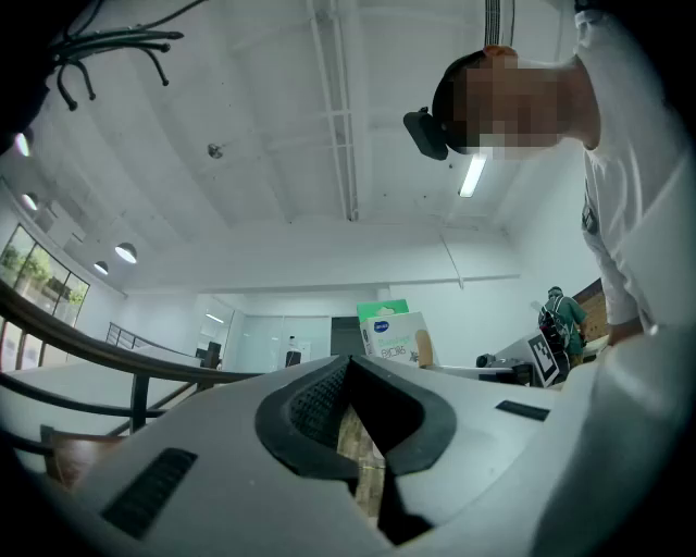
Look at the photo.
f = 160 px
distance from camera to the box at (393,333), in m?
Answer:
0.161 m, roughly.
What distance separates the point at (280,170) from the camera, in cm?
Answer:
That's 239.6 cm.
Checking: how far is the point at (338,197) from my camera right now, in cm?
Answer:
Close to 292.4 cm.
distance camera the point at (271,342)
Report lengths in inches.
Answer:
Somewhere near 157.9 in.
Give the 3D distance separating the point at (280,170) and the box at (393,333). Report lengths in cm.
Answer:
Roughly 317.3 cm.
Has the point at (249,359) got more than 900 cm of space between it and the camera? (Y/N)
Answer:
N
